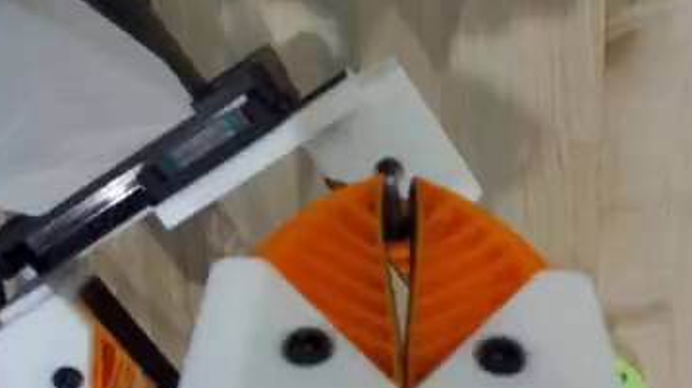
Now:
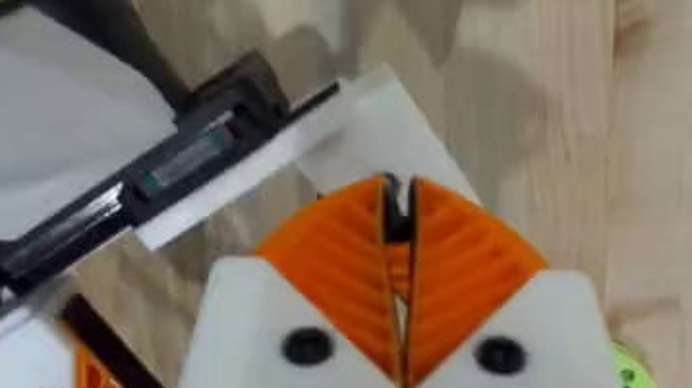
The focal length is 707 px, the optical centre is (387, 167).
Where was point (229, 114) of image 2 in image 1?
[243, 99]
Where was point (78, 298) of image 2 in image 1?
[95, 279]
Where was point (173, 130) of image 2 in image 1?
[190, 112]
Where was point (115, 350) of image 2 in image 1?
[129, 330]
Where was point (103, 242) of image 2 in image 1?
[121, 223]
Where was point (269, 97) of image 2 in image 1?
[280, 84]
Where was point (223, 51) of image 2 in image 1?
[231, 53]
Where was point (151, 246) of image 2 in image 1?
[169, 224]
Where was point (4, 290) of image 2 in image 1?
[27, 268]
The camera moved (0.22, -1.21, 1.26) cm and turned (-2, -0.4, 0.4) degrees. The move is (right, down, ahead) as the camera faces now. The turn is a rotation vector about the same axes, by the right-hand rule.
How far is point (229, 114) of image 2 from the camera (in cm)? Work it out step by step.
In image 1: (243, 99)
Lens distortion: small
Without the rotation = (243, 99) rotated by (2, 0.4, -0.4) degrees = (247, 75)
Parallax in y = 75 - 114 = -39 px
Pixels from centre = 75 - 167 = -92 px
Depth = (focal length * move down - pixels from centre * move ahead) / parallax = (707 * (-1.21) - (-92) * 1.26) / (-39) = (-855.47 - (-115.92)) / (-39) = -739.55 / (-39) = 19.0 cm
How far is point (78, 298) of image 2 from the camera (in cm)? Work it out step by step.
In image 1: (95, 279)
Lens distortion: small
Without the rotation = (95, 279) rotated by (2, 0.4, -0.4) degrees = (103, 256)
Parallax in y = 256 - 298 = -42 px
Pixels from centre = 256 - 167 = 89 px
Depth = (focal length * move down - pixels from centre * move ahead) / parallax = (707 * (-1.21) - 89 * 1.26) / (-42) = (-855.47 - 112.14) / (-42) = -967.61 / (-42) = 23.0 cm
